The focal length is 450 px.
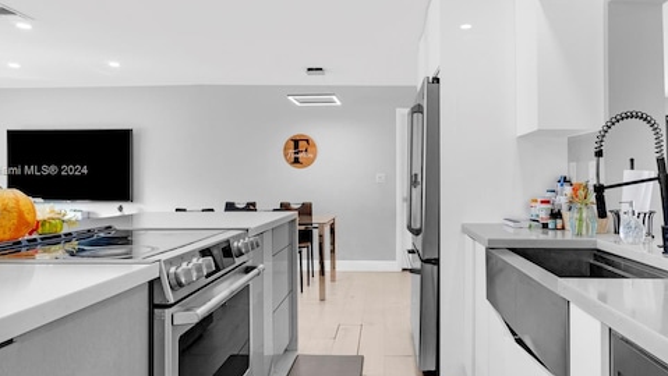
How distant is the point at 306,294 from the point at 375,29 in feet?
8.85

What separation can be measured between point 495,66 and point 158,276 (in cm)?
224

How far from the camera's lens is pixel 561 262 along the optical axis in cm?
194

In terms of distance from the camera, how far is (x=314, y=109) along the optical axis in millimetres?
6147

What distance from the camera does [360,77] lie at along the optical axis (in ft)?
18.3

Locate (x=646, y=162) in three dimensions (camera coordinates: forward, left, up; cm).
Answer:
(240, -174, 14)

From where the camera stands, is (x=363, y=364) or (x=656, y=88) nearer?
(x=656, y=88)

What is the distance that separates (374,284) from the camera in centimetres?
513

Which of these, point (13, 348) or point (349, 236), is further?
point (349, 236)

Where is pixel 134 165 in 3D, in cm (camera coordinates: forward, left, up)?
(635, 276, 33)

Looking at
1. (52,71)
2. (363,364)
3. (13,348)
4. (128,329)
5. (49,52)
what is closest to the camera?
(13,348)

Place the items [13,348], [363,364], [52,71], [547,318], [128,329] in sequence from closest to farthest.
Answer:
[13,348], [128,329], [547,318], [363,364], [52,71]

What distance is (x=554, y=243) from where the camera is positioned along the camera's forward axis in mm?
1916

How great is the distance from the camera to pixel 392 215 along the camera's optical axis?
19.8ft

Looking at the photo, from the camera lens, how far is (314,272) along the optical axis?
5.94 m

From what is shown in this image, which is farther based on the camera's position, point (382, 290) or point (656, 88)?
point (382, 290)

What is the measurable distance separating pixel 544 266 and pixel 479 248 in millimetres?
351

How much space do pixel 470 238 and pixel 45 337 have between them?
2.06 metres

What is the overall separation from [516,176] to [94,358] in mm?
2319

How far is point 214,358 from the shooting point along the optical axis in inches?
56.9

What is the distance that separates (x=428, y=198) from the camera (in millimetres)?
2611

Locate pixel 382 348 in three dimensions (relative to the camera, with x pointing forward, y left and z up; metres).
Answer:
(3.11, -0.34, -1.11)

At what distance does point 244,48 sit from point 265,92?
1.80 meters
